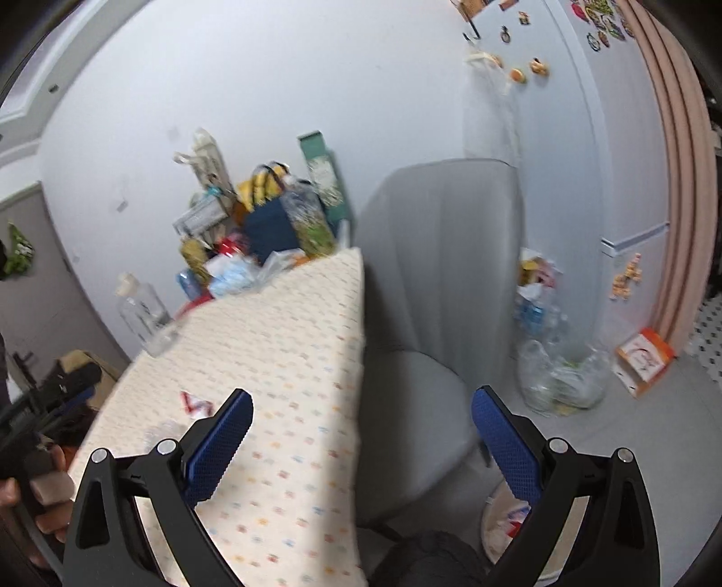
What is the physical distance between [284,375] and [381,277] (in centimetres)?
40.5

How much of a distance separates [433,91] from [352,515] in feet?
3.992

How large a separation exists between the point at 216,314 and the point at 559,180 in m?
1.116

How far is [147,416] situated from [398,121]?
1.164 metres

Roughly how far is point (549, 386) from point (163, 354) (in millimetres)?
1170

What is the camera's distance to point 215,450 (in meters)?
0.074

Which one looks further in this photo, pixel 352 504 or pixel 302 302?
pixel 302 302

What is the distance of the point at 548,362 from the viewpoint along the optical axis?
755 mm

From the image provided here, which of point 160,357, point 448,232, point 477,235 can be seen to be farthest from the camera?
point 160,357

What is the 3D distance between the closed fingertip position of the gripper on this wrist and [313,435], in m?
0.162

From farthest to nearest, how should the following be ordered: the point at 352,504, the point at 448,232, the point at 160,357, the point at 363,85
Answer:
the point at 363,85 > the point at 160,357 > the point at 448,232 > the point at 352,504

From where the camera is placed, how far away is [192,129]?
0.829m

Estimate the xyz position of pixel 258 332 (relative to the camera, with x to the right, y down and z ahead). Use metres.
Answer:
(-0.186, 0.040, 0.481)

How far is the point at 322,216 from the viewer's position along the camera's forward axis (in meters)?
0.673

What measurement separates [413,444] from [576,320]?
0.828 metres

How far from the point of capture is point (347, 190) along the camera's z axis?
1014 mm

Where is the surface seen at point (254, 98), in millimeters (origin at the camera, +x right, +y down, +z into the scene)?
(-420, -832, 793)

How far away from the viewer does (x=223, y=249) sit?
0.787 m

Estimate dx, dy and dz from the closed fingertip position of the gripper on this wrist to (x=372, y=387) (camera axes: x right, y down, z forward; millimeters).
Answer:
(28, 158, 551)

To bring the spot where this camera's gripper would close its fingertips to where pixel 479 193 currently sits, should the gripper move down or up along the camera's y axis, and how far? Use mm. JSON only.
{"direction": "up", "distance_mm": 228}

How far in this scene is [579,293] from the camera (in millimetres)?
784

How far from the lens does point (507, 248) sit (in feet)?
1.106

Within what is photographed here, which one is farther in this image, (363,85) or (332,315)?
(363,85)

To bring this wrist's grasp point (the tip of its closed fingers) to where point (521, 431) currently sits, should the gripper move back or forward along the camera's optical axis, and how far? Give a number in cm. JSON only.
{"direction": "back", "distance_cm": 5.5}

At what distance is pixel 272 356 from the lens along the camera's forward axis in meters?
0.399

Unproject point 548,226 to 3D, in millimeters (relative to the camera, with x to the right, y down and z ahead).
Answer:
(721, -321, 852)

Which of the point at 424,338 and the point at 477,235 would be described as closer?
the point at 477,235
